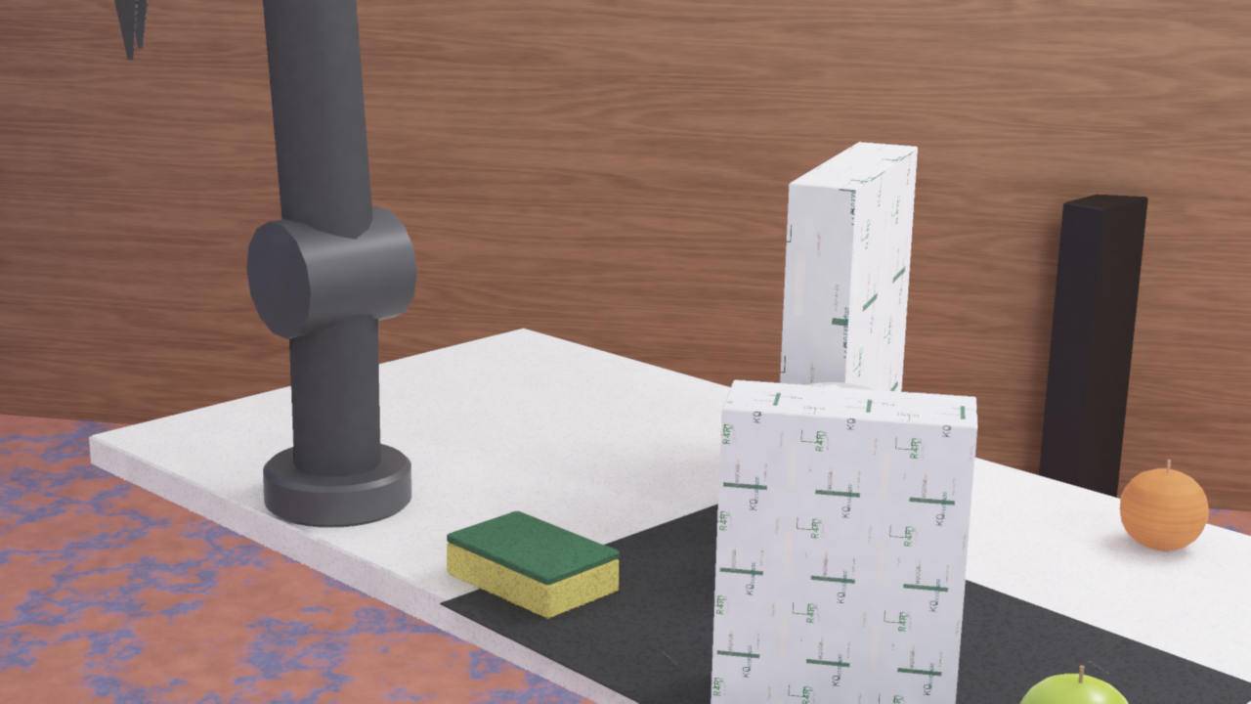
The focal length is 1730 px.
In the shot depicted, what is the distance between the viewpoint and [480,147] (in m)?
3.928

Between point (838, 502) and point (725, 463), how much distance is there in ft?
0.231

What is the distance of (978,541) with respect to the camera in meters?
1.373

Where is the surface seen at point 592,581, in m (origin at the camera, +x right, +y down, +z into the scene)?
(-0.023, 0.164, 1.239)

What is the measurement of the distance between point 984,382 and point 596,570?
276.0cm

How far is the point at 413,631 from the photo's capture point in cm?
318.4

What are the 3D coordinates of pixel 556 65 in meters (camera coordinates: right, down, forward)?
(-0.153, -0.637, 3.846)

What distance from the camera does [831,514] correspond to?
1033 mm

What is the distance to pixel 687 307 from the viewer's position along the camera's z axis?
394.6 centimetres

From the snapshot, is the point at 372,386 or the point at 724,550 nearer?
the point at 724,550

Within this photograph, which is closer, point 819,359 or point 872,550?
point 872,550

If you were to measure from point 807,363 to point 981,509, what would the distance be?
0.724ft

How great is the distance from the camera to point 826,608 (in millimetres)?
1050

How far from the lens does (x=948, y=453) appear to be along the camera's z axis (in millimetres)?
1010

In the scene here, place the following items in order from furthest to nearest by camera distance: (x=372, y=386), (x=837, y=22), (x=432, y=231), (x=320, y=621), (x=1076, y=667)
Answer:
(x=432, y=231) > (x=837, y=22) > (x=320, y=621) > (x=372, y=386) > (x=1076, y=667)

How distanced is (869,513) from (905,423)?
6.0cm

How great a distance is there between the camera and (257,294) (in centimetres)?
136.8
